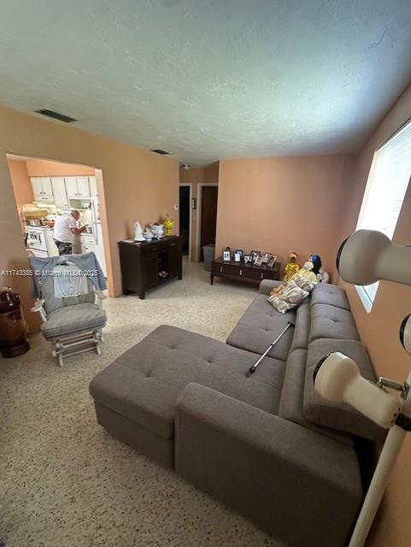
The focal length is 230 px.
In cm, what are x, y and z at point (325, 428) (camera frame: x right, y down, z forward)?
(54, 70, 105)

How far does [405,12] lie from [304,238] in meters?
3.28

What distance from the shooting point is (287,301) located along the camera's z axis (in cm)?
254

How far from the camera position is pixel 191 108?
2.01 m

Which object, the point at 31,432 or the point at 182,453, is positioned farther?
the point at 31,432

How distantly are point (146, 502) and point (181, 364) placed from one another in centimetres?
72

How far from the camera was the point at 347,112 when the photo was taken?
199 centimetres

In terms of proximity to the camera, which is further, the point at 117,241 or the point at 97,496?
the point at 117,241

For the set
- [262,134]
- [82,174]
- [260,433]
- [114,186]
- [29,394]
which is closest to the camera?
[260,433]

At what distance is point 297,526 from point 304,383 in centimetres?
57

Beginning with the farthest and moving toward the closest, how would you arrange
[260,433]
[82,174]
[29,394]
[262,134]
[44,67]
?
[82,174], [262,134], [29,394], [44,67], [260,433]

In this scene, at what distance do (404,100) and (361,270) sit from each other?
5.85 feet

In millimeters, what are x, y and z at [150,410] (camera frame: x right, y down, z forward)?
(-301, 755, 1292)

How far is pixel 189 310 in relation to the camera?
3416 mm

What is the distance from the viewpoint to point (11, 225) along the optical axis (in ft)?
7.74

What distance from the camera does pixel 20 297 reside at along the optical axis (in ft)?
8.12

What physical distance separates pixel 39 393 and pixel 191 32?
8.54 feet

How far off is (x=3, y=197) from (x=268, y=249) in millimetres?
3793

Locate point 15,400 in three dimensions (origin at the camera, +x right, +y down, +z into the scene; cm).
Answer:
(-149, 100, 184)

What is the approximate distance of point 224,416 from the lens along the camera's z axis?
1.09 meters

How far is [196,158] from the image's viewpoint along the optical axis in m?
4.29

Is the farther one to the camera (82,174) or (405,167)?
(82,174)

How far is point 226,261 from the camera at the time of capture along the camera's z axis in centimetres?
431
